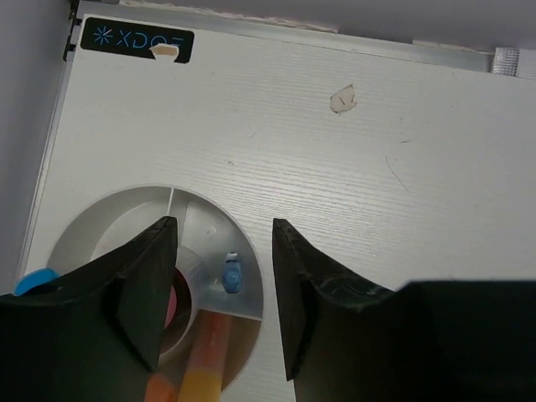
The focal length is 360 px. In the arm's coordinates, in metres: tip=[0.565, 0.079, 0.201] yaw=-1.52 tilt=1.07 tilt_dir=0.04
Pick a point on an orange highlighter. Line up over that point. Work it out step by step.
Orange highlighter: pixel (202, 378)
Spot straight below the gripper: (227, 239)
Error right in the image ≈ -0.013 m
Error up in the image ≈ -0.085 m
Image right, in the arm's axes = (cos(yaw), sin(yaw)) = (cos(-1.52), sin(-1.52)) = (0.051, -0.999)
Image up, in the arm's axes = (-sin(yaw), cos(yaw)) = (0.999, 0.051)
Move = error right · image right + error up · image up = -0.013 · (0.051, -0.999) + (-0.085) · (0.999, 0.051) = (-0.086, 0.009) m
Target = tip + move = (0.565, 0.079) + (-0.086, 0.009) = (0.479, 0.088) m
Length of the move = √((-0.086)² + 0.009²) = 0.086 m
Lined up to begin with (within 0.02 m)? 0.086 ≥ 0.02, so no
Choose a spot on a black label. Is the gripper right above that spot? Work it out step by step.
Black label: pixel (107, 36)
Spot straight below the gripper: (227, 239)
Error right in the image ≈ -0.123 m
Error up in the image ≈ 0.203 m
Image right, in the arm's axes = (cos(yaw), sin(yaw)) = (cos(-1.52), sin(-1.52)) = (0.051, -0.999)
Image up, in the arm's axes = (-sin(yaw), cos(yaw)) = (0.999, 0.051)
Move = error right · image right + error up · image up = -0.123 · (0.051, -0.999) + 0.203 · (0.999, 0.051) = (0.197, 0.133) m
Target = tip + move = (0.565, 0.079) + (0.197, 0.133) = (0.762, 0.212) m
Length of the move = √(0.197² + 0.133²) = 0.238 m
Lined up (within 0.02 m)? 0.238 ≥ 0.02, so no
